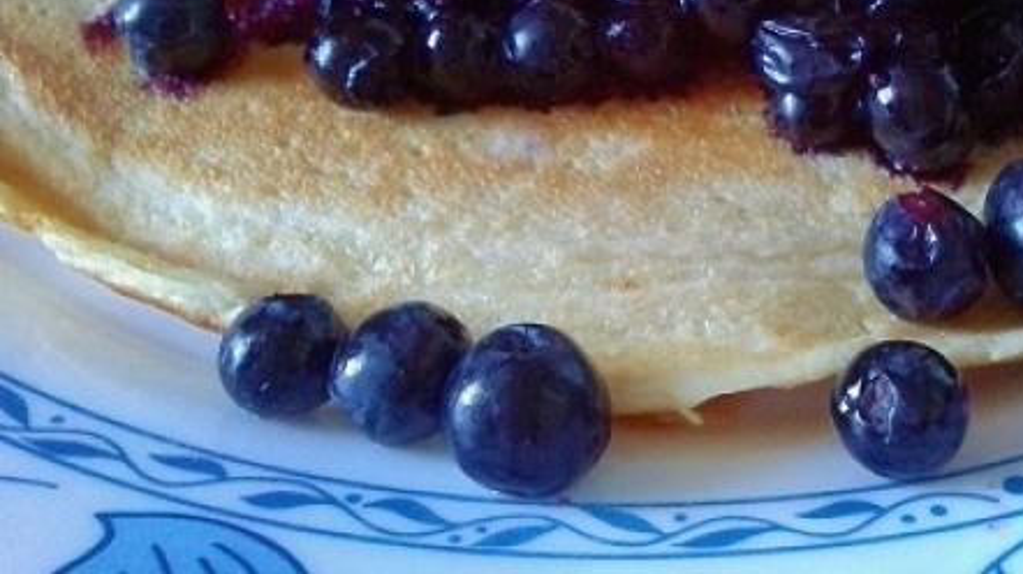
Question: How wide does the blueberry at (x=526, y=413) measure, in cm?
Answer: 1.3 cm

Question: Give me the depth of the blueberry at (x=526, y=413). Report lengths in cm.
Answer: 21.8 cm

